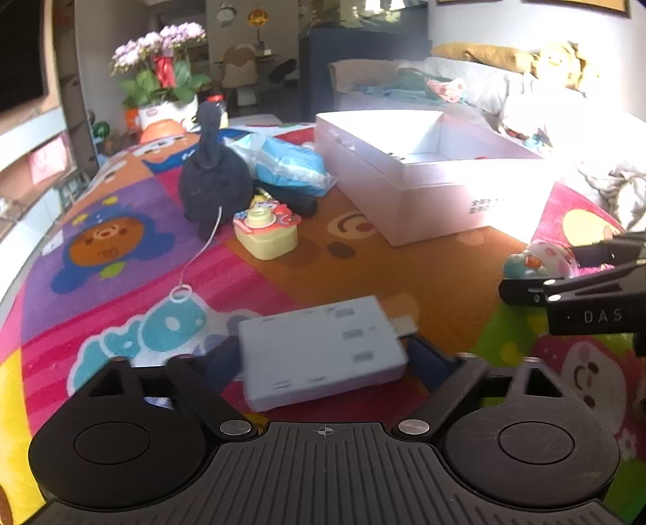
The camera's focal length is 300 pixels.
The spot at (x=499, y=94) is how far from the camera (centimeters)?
116.4 centimeters.

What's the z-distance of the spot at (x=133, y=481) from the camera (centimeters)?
3.7 centimeters.

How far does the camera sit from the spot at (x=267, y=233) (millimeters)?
217 millimeters.

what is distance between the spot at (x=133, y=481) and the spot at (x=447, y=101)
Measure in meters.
1.656 meters.

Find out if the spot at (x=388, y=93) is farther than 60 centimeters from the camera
Yes.

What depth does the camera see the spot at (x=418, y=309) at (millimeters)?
181 millimeters.

